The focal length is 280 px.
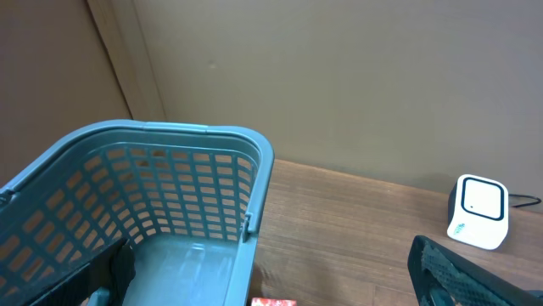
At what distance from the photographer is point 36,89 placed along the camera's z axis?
488 mm

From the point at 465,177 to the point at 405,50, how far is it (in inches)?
11.71

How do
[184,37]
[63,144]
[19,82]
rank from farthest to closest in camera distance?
[184,37] → [19,82] → [63,144]

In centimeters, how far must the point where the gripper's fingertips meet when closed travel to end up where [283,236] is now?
50.6

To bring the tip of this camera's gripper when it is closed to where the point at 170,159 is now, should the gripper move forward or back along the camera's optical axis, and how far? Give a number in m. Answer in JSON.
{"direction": "forward", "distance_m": 0.332}

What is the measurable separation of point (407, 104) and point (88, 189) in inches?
24.06

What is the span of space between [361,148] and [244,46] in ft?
1.21

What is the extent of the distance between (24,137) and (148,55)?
0.34 meters

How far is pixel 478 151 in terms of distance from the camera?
0.59m

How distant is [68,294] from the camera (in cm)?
6.6

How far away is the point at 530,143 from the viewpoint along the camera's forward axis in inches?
21.58

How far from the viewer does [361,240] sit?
0.57 metres

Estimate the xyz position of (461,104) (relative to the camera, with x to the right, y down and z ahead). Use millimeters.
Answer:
(380, -98, 546)

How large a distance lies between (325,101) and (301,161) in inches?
7.85

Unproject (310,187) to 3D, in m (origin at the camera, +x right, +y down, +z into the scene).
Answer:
(0.097, 0.084, 0.690)

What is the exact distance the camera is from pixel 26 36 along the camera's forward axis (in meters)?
0.46

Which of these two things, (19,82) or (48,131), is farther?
(48,131)

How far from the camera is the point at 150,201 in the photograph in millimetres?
493

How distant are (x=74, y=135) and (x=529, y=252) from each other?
83.4 cm

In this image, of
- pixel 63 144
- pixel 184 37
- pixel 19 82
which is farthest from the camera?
pixel 184 37

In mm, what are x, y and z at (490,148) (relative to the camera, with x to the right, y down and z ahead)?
(466, -12, 580)

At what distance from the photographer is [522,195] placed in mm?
620

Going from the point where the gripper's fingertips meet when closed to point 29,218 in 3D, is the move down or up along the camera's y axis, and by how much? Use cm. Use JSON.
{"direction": "down", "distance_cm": 4.4}

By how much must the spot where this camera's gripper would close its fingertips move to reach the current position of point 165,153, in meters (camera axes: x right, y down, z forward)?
(-0.165, -0.034, 0.330)

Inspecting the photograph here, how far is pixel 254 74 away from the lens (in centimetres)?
65.3

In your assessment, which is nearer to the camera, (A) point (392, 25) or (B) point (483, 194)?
(A) point (392, 25)
